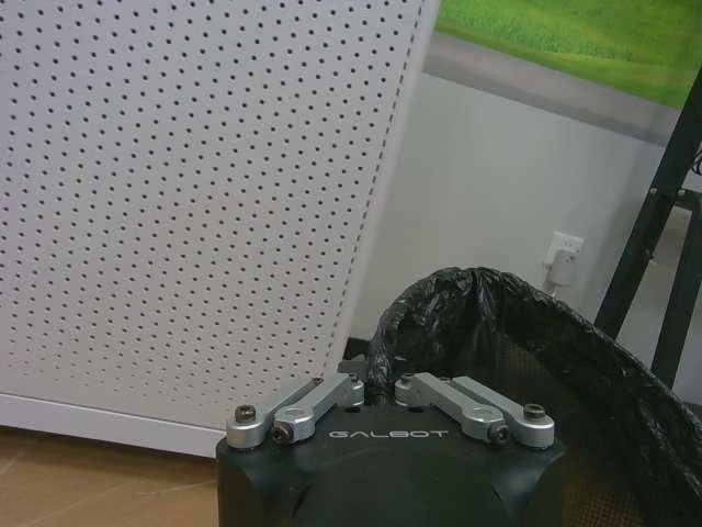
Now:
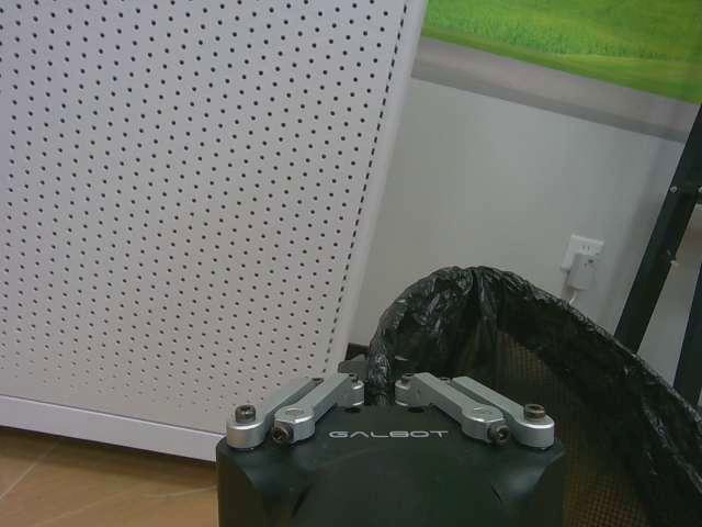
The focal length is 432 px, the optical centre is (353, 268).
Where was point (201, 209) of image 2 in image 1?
[203, 196]
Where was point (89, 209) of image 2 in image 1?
[80, 191]
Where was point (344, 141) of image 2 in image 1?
[356, 130]
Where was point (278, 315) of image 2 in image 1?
[280, 308]
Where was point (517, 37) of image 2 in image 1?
[512, 33]
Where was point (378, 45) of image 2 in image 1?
[395, 33]
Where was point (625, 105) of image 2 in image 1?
[611, 107]
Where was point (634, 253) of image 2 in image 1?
[613, 251]
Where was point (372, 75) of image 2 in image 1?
[387, 63]
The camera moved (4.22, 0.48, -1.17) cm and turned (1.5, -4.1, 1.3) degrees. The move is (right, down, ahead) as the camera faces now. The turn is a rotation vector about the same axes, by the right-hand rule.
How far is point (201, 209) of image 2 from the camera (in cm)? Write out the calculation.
Same point in image 1: (203, 196)
Lens distortion: small
With the camera's turn undone = (203, 196) rotated by (-1.5, 4.1, -1.3) degrees = (236, 212)
Disparity in x = 236 - 201 = 35 px
Pixels from centre = 236 - 353 = -117 px
Depth = (focal length · move right - pixels from centre · move ahead) / disparity = (432 · 4.22 - (-117) · (-1.17)) / 35 = (1823.04 - 136.89) / 35 = 1686.15 / 35 = 48.2 cm
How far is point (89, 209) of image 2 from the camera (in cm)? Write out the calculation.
Same point in image 1: (80, 191)
Lens distortion: small
With the camera's turn undone = (80, 191) rotated by (-1.5, 4.1, -1.3) degrees = (121, 211)
Disparity in x = 121 - 89 = 32 px
Pixels from centre = 121 - 353 = -232 px
Depth = (focal length · move right - pixels from centre · move ahead) / disparity = (432 · 4.22 - (-232) · (-1.17)) / 32 = (1823.04 - 271.44) / 32 = 1551.6 / 32 = 48.5 cm
